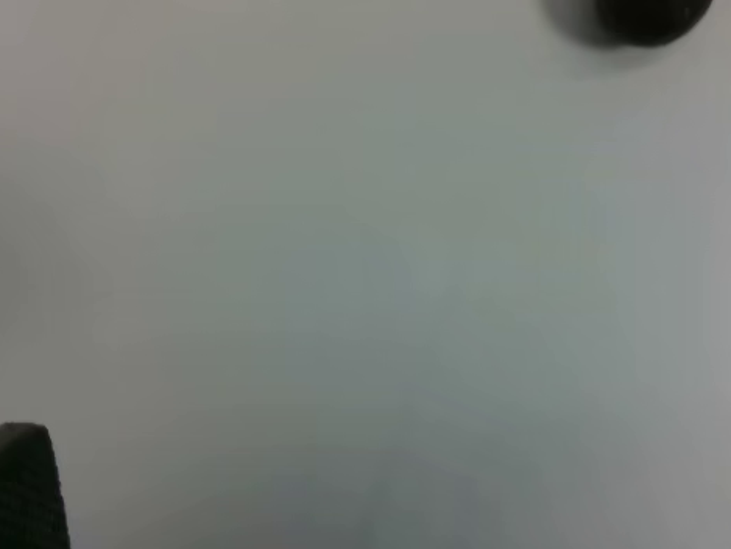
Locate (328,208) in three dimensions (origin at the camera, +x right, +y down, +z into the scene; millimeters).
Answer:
(-14, -24, 346)

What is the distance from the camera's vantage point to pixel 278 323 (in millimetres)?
348

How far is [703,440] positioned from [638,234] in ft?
0.266

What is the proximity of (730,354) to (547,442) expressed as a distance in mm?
76

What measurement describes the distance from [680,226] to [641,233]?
1.5 cm

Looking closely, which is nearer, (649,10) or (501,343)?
(649,10)

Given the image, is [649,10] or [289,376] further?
[289,376]

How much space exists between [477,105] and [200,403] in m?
0.148

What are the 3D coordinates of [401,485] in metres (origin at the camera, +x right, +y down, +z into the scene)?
(0.013, 0.078, 0.352)

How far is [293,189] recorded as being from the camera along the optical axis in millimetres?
346

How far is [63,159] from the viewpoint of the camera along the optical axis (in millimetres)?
343

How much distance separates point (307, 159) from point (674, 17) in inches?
5.34

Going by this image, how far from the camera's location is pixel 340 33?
0.344 metres

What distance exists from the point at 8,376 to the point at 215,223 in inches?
3.53

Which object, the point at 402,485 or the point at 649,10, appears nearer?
the point at 649,10

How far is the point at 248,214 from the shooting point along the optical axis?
0.346 meters

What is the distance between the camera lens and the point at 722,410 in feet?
1.155

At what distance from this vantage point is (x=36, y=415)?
0.347 metres

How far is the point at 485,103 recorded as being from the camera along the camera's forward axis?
1.135ft

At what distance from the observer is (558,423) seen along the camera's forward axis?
1.153 ft

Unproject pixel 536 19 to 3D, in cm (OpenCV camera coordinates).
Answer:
(6.3, -9.4, 34.6)
